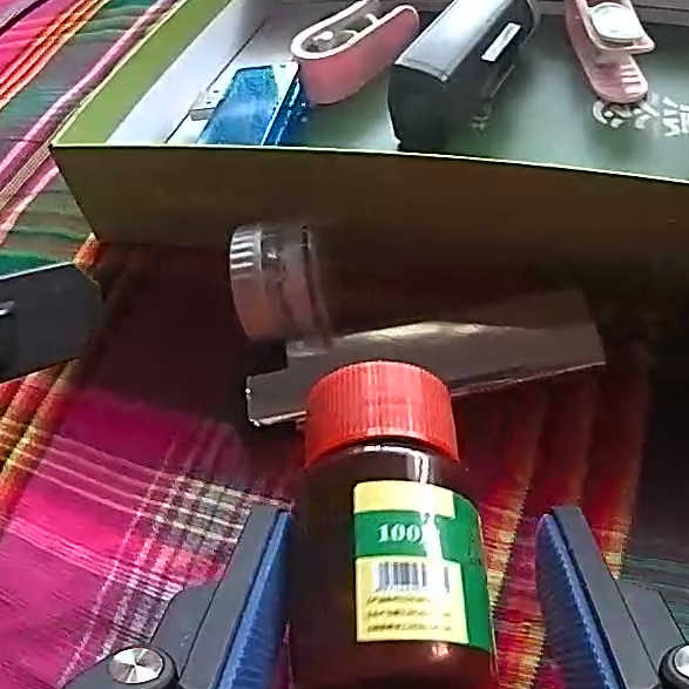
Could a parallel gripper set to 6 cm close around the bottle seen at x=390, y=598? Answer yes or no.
yes
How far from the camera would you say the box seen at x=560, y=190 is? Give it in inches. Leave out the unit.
5.6
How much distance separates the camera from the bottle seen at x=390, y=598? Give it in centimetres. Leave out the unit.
9.7
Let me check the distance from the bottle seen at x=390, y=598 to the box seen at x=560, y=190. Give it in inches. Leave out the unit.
3.4
